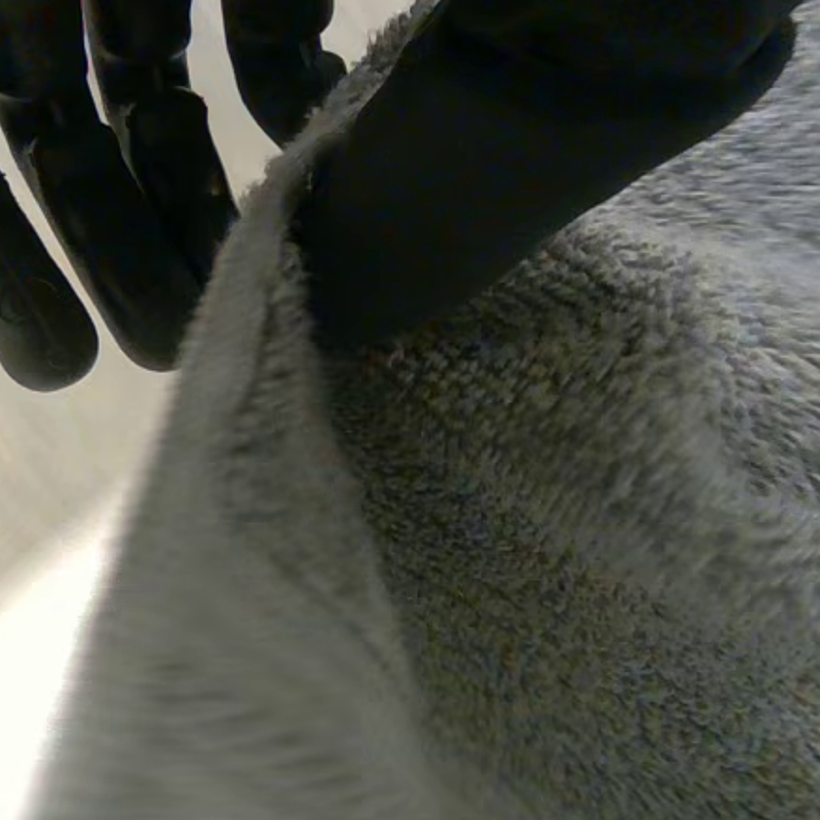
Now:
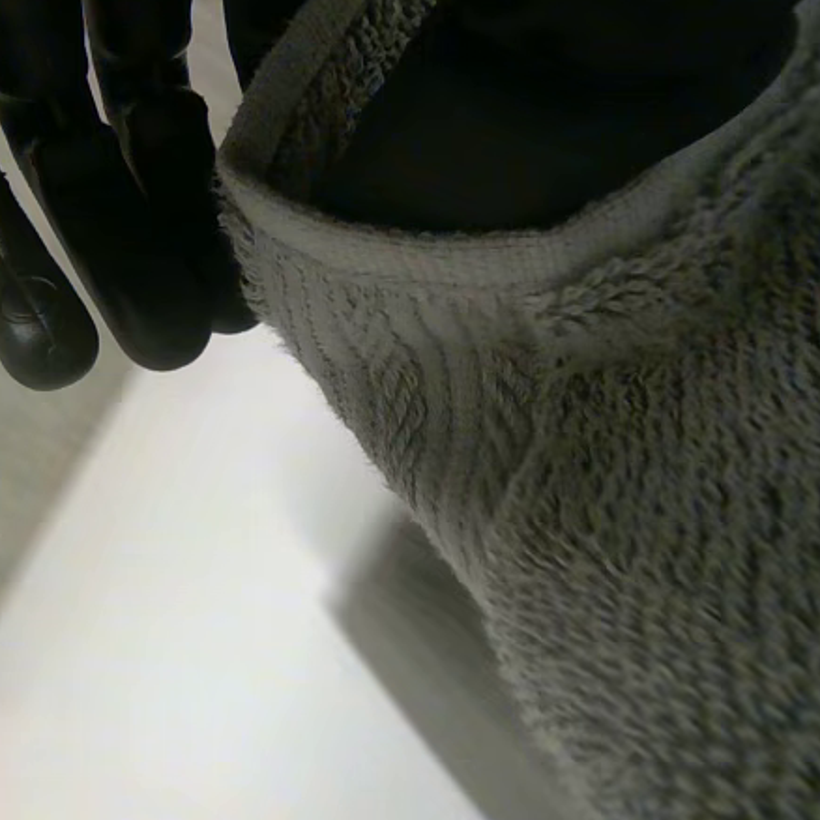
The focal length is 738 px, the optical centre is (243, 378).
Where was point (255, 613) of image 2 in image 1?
out of view
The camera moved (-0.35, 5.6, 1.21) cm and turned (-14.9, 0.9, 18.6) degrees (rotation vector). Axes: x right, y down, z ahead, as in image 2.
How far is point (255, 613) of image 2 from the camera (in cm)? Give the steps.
In image 1: out of view, so can't triangulate
Depth by eye: about 32.0 cm
